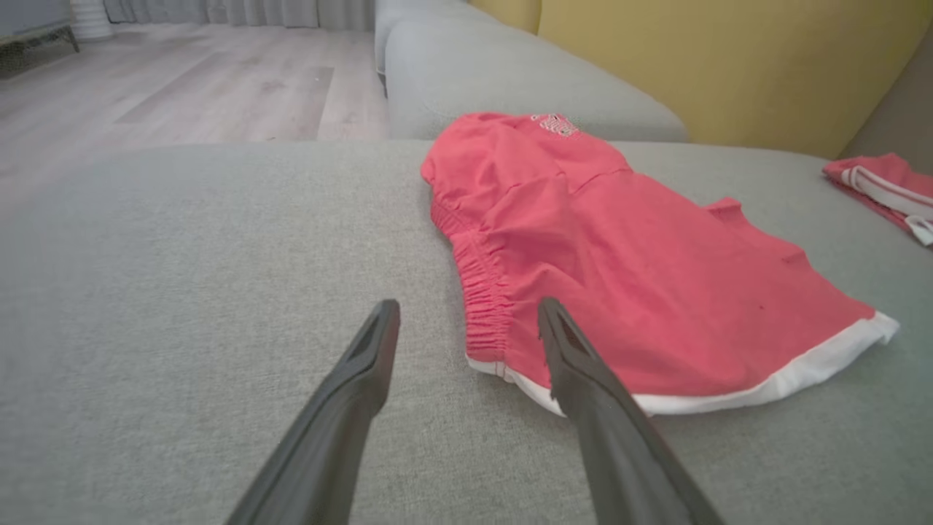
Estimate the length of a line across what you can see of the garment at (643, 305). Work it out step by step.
Real size: about 24.0 cm
Edge pixels: (431, 202), (807, 386)
Apparent size = sqrt((807 - 431)^2 + (386 - 202)^2) = 419 px
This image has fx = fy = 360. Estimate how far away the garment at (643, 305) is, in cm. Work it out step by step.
Distance = focal length * real size / apparent size = 360 * 24.0 / 419 = 20.6 cm
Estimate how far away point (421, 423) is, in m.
0.156
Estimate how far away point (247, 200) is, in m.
0.267
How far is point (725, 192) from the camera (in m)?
0.340
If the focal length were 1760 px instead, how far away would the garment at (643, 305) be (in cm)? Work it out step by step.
Distance = focal length * real size / apparent size = 1760 * 24.0 / 419 = 100.8 cm
